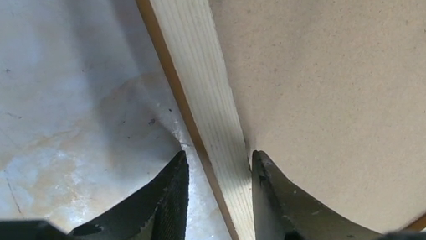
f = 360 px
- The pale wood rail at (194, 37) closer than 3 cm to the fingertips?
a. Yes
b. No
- b. No
